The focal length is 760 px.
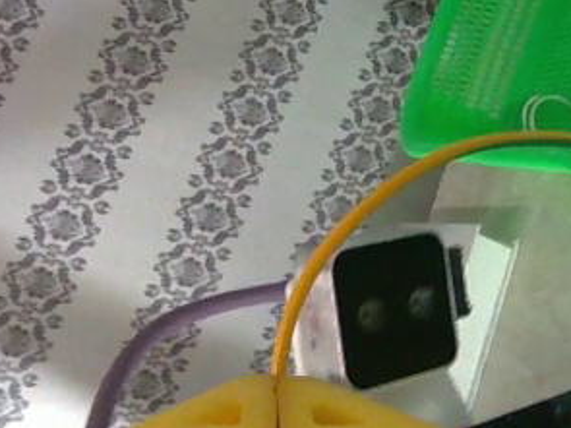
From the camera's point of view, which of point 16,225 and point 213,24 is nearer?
point 16,225

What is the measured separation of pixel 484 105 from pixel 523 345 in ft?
0.754

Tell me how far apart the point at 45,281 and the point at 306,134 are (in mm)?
308

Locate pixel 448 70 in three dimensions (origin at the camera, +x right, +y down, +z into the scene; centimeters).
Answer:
(14.9, -13.1, 69.1)

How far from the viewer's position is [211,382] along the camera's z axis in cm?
80.2

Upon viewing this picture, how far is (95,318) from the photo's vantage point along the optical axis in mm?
765

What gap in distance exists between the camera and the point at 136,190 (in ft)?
2.532

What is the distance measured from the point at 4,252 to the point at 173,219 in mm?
166

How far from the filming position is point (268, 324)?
0.818m

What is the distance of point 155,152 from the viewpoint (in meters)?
0.776

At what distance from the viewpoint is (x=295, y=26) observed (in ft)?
2.672

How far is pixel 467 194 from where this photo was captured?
736 millimetres

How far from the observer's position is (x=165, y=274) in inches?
30.86

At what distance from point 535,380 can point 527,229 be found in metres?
0.128

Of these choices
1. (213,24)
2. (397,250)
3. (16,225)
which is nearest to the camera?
(397,250)

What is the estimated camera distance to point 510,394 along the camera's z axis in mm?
576

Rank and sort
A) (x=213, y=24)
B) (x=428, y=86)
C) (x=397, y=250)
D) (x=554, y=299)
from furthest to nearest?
(x=213, y=24) > (x=428, y=86) > (x=554, y=299) > (x=397, y=250)

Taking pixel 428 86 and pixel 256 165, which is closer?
pixel 428 86

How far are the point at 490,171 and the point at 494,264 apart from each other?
0.123 m

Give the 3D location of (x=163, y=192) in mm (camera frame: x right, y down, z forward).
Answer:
(-125, -23, 780)

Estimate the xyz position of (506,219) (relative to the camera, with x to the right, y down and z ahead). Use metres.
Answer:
(0.189, 0.004, 0.662)

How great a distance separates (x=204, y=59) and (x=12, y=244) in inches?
10.50

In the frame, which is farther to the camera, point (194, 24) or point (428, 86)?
point (194, 24)
